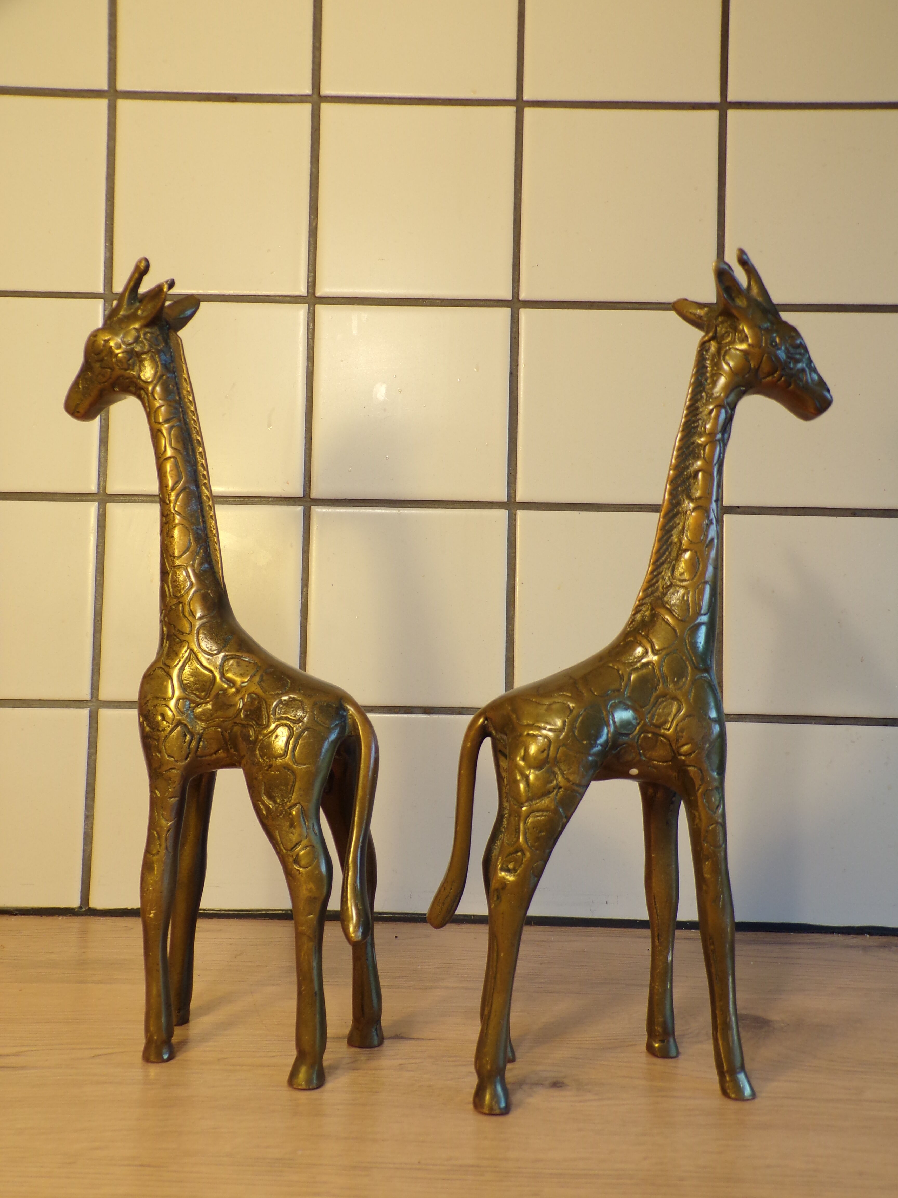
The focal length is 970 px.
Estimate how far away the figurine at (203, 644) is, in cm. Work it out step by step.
Edges: (197, 297), (296, 1089)
Actual span ≈ 28.2 cm
Apparent span = √((296 − 197)² + (1089 − 297)²) = 798 px
Distance from the camera = focal length × actual span ÷ apparent span = 970 × 28.2 ÷ 798 = 34.3 cm
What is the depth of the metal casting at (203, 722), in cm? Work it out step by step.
Edges: (197, 297), (293, 1085)
Actual span ≈ 28.0 cm
Apparent span = √((293 − 197)² + (1085 − 297)²) = 794 px
Distance from the camera = focal length × actual span ÷ apparent span = 970 × 28.0 ÷ 794 = 34.2 cm
